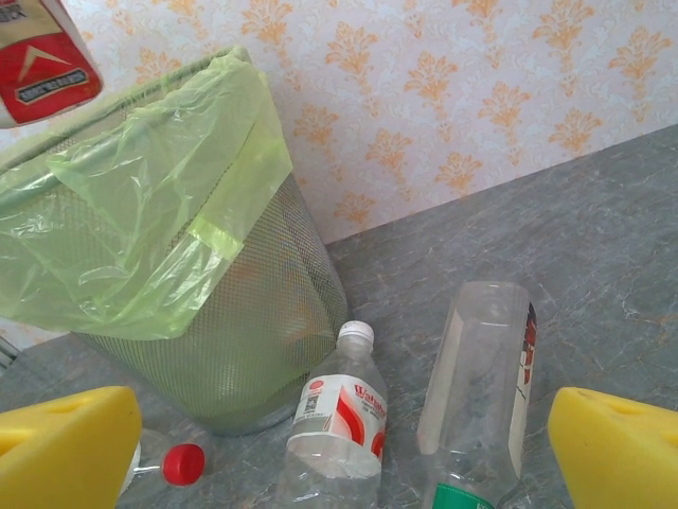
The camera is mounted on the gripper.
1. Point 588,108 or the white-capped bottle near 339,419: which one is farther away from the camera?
point 588,108
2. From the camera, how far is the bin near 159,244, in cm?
24.4 cm
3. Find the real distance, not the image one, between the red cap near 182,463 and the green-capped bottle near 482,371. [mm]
253 mm
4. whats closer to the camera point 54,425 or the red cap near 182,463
point 54,425
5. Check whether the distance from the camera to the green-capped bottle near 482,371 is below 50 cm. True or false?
true
